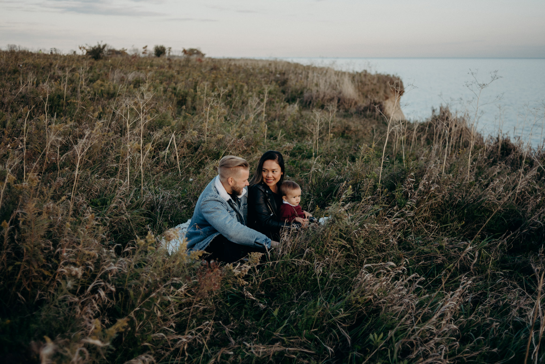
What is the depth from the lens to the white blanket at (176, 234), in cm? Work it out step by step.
Opposite edges: (188, 219), (169, 254)
Actual size across the view ~ 38.2 cm
Size in pixels = sqrt((188 - 169)**2 + (254 - 219)**2) = 40 px
Focal length ~ 320 px
Distance from the camera = focal length * actual size / size in pixels = 320 * 38.2 / 40 = 305.6 cm
